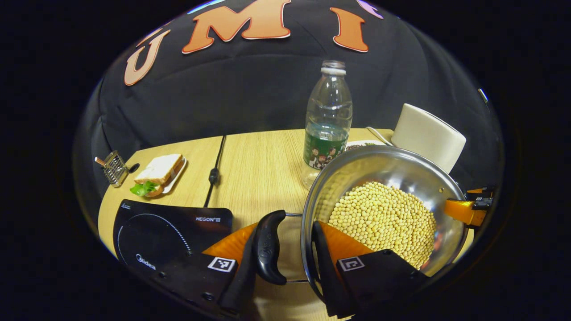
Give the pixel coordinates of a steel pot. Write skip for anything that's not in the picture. [383, 164]
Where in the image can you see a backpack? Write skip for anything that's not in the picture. skip
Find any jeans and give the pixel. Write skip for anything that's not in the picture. skip
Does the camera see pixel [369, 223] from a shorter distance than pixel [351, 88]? Yes
